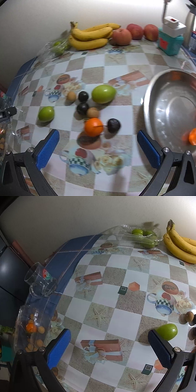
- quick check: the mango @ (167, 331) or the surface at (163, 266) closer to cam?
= mango @ (167, 331)
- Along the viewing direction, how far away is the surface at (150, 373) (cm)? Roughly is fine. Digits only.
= 12
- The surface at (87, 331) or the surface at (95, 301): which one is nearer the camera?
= surface at (87, 331)
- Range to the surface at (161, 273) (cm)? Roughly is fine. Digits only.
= 22
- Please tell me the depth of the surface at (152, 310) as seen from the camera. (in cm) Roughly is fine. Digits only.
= 19
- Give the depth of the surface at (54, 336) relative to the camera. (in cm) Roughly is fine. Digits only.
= 23
